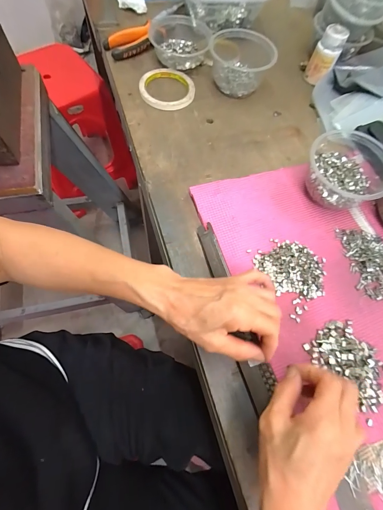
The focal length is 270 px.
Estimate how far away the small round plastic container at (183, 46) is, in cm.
50.9
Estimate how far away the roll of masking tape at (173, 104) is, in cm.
48.1
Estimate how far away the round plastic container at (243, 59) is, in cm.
48.1
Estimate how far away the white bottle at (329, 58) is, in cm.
49.1
